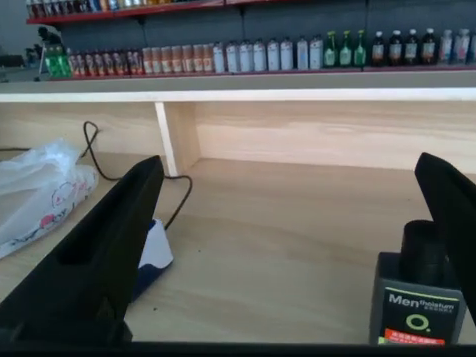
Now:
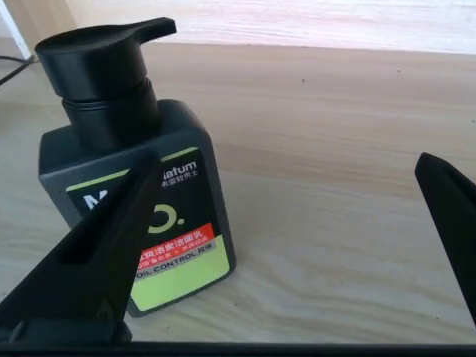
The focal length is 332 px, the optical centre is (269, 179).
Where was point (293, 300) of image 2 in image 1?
out of view
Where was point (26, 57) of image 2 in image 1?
[173, 175]
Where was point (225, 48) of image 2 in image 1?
[330, 170]
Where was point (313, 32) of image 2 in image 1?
[400, 161]
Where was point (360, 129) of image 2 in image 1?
hidden
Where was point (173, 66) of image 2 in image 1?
[298, 186]
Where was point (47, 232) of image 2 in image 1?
[299, 321]
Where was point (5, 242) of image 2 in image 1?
[274, 328]
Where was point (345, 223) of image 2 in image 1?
out of view
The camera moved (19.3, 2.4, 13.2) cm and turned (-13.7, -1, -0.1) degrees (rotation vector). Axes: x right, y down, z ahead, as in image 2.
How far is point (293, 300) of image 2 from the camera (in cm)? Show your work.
Match in image 1: out of view, so can't triangulate
Estimated depth ≈ 18.3 cm
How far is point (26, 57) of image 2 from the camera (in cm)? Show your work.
Match in image 1: (173, 175)
Lens distortion: small
Corrected for the turn = (173, 175) rotated by (13.7, 1, 0.1) degrees = (176, 94)
Shift in x = 176 - 26 = 150 px
Pixels from centre = 176 - 269 = -93 px
Depth = (focal length * move right - pixels from centre * move ahead) / shift = (332 * 19.3 - (-93) * 13.2) / 150 = (6407.6 - (-1227.6)) / 150 = 7635.2 / 150 = 50.9 cm
